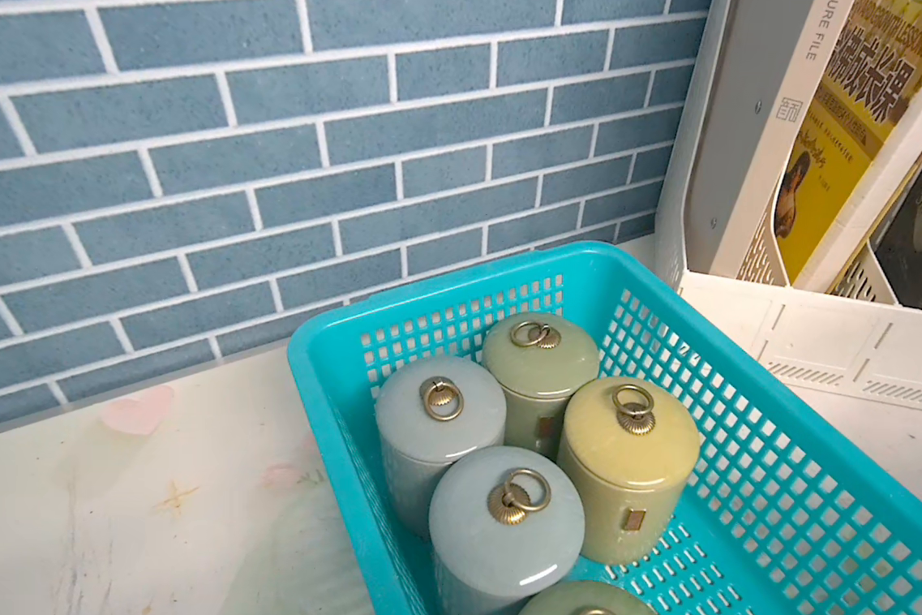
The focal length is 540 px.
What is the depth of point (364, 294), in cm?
54.1
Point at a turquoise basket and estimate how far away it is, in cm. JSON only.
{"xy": [797, 544], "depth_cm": 32.0}
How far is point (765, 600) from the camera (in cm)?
33.9
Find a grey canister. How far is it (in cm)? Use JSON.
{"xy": [505, 517], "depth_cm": 26.9}
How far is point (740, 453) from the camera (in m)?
0.343
